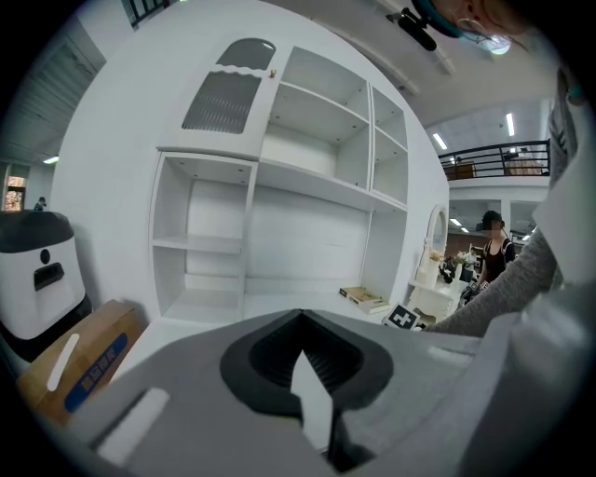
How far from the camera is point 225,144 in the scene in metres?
0.298

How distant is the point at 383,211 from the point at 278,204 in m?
0.573

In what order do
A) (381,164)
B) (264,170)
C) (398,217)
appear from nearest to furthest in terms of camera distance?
(264,170) < (398,217) < (381,164)

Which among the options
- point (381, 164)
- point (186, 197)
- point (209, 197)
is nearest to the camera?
point (186, 197)

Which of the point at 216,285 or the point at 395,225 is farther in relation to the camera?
the point at 395,225

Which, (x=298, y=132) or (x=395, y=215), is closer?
(x=298, y=132)

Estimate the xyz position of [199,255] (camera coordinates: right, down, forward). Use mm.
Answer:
(-437, 67, 532)

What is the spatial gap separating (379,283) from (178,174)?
3.390 ft

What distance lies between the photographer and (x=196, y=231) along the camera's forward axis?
51.5 centimetres

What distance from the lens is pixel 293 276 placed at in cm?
70.0

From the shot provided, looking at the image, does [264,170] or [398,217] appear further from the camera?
[398,217]

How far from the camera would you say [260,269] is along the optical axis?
0.638 m

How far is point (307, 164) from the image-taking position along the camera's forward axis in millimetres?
641

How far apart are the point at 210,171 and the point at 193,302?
1.556ft

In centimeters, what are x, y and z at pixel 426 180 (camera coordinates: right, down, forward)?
(124.8, -59.8, 106.2)

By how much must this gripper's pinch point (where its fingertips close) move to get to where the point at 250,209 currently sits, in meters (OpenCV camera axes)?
(-0.143, -0.136, 0.249)

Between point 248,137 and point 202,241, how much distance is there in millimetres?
334

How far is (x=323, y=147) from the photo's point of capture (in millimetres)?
656

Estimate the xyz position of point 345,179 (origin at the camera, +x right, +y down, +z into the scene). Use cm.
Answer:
(20.8, -28.5, 61.3)

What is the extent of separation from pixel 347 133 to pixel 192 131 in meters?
0.626

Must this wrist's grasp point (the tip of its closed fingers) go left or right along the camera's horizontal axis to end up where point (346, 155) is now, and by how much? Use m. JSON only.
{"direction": "right", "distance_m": 0.216}

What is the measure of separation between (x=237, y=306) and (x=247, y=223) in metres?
0.335

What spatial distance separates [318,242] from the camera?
725 mm

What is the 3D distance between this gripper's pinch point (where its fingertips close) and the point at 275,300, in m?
0.533

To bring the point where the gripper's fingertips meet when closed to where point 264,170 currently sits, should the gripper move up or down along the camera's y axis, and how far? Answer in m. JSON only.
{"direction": "up", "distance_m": 0.272}

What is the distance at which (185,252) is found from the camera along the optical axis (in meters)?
0.503

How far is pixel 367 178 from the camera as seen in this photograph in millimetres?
483
